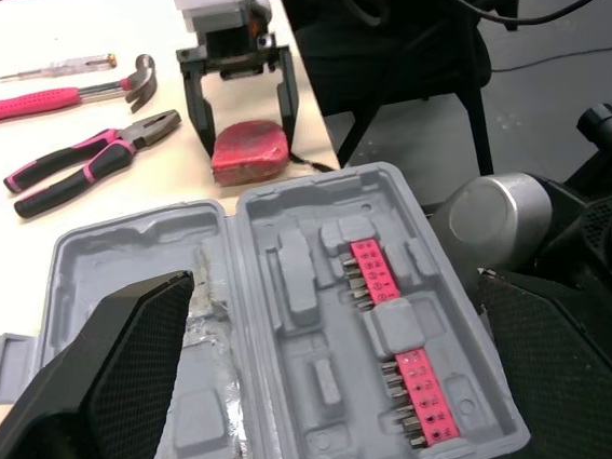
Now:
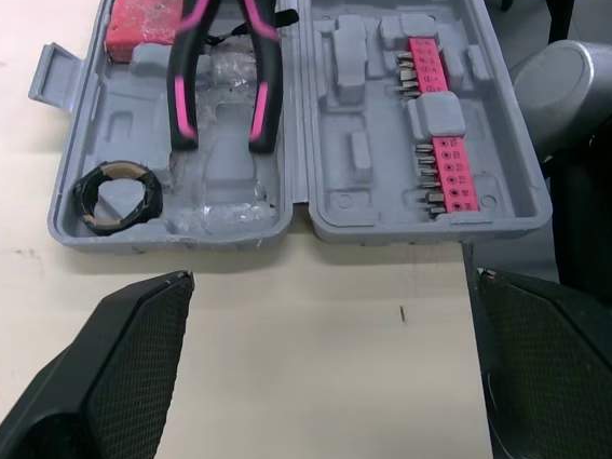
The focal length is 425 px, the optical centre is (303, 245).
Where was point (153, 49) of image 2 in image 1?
hidden
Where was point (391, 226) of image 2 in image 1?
out of view
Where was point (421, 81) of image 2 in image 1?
[371, 290]
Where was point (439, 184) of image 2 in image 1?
[413, 408]
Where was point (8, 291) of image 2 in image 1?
out of view
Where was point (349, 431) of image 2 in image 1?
out of view
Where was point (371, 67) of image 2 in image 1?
[321, 278]
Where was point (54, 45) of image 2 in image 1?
[6, 336]
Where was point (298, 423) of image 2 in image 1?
out of view
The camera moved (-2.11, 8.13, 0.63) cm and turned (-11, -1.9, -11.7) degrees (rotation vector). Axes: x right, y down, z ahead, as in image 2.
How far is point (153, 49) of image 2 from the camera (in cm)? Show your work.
In image 1: hidden, so can't triangulate
Depth by eye: about 25.9 cm
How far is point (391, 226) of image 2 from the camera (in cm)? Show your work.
In image 1: out of view, so can't triangulate
Depth by eye: about 19.8 cm
